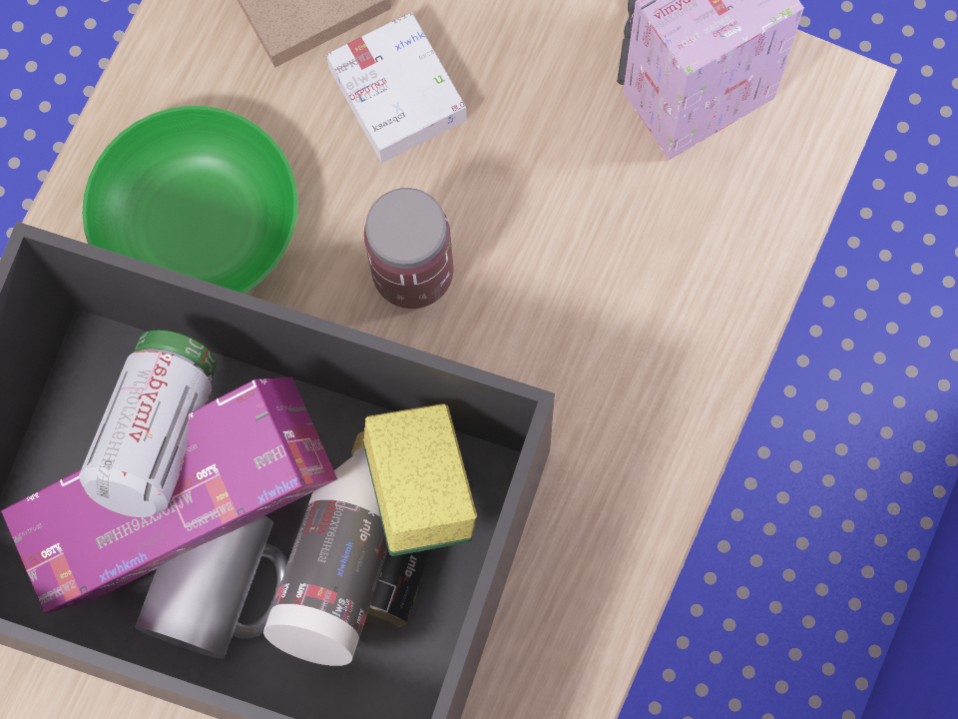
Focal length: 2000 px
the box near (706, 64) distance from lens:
1.4 meters
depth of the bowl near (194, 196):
1.5 meters
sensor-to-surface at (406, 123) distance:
1.5 meters
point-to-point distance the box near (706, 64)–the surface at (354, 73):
0.3 meters
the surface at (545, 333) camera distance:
1.5 meters
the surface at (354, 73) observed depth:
1.5 meters
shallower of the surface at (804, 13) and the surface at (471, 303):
the surface at (471, 303)
